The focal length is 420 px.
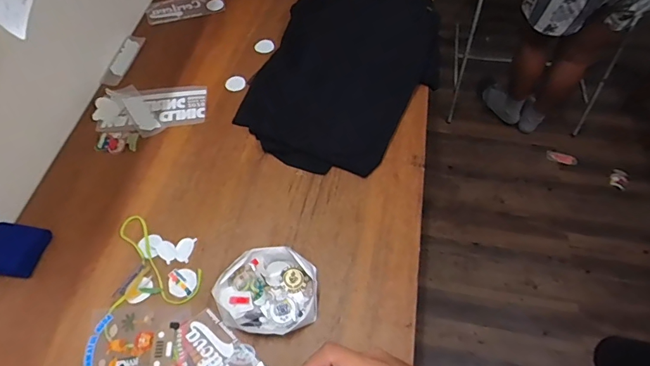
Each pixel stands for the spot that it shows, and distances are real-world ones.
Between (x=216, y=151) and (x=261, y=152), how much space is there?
116 millimetres

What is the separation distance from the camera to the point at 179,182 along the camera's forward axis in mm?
1010

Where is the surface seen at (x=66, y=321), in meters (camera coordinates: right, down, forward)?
(-0.517, 0.277, 0.841)

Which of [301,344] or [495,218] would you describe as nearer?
[301,344]

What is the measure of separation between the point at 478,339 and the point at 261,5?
4.587ft

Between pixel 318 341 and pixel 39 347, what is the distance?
0.543m

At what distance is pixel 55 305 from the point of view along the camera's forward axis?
2.817 ft

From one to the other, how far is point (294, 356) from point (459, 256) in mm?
1139

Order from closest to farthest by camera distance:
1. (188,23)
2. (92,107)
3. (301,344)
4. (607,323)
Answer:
1. (301,344)
2. (92,107)
3. (188,23)
4. (607,323)

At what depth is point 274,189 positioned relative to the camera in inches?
38.83

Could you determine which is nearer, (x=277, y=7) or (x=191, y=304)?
(x=191, y=304)

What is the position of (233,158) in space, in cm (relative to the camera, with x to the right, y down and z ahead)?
(-22.7, -6.0, 104.0)

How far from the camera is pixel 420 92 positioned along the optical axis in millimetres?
1119

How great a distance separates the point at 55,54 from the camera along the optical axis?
103.9cm

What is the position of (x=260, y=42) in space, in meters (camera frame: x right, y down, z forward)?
(-0.193, -0.422, 1.257)

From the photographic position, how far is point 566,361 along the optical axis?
1.521 metres

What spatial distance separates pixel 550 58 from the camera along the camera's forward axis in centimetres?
179.8

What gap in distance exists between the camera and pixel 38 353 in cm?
80.9

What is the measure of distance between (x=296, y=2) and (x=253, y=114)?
0.436 meters

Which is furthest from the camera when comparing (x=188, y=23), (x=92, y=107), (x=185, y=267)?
(x=188, y=23)

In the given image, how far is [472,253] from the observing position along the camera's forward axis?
5.716 ft

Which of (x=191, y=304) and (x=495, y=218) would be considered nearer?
(x=191, y=304)

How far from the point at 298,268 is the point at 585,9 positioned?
131.8cm
